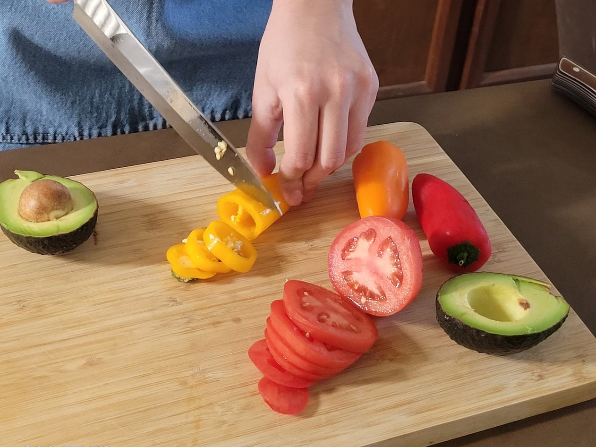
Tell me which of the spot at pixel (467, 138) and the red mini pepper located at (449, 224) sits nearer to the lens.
The red mini pepper located at (449, 224)
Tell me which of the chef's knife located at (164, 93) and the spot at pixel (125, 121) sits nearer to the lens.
The chef's knife located at (164, 93)
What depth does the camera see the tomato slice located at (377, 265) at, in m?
Roughly 0.912 m
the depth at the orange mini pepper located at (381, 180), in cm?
Roughly 97.9 cm
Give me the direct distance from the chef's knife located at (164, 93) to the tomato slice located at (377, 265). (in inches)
Roughly 7.8 in
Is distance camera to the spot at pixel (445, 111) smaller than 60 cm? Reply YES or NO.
NO
